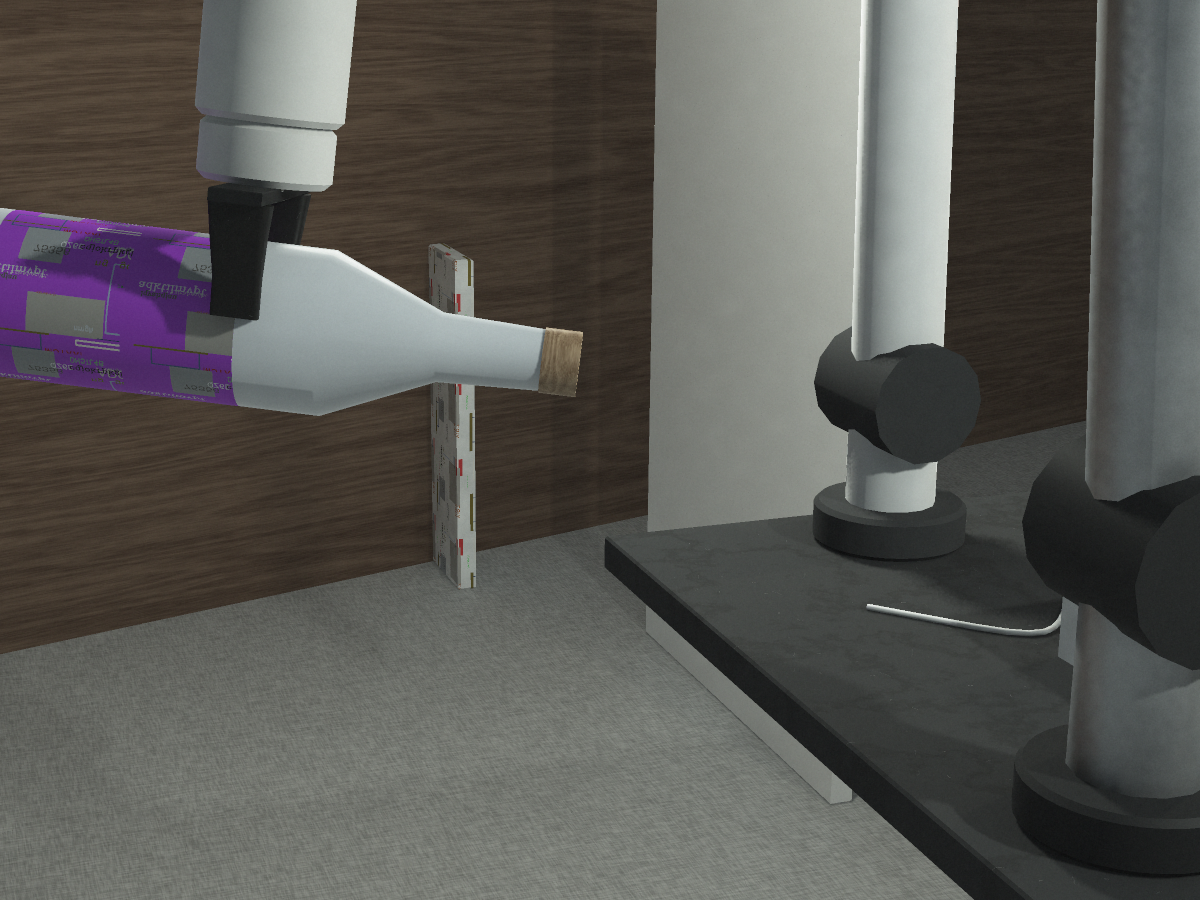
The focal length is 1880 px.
[request] Depth to the bottle located at (281,359), please. (Unit: feet)
[reply] 2.7
[request] What's the camera depth reading for the spot at pixel (1190,222)? (Unit: feet)
[reply] 3.1
[request] What's the distance from my viewpoint to the spot at pixel (1197,443)? (Unit: feet)
[reply] 3.2
[request] distance the bottle located at (281,359) and the spot at pixel (1197,443)
(Unit: feet)
[reply] 1.6
[request] For this photo, is the spot at pixel (8,203) or the spot at pixel (50,217) closer to the camera?
[reply] spot at pixel (50,217)
[request] From the camera, how far is the spot at pixel (352,121)? (Unit: feet)
[reply] 12.9
[request] Which is the closer of the two, the spot at pixel (982,401) or the spot at pixel (619,258)?
[reply] spot at pixel (619,258)
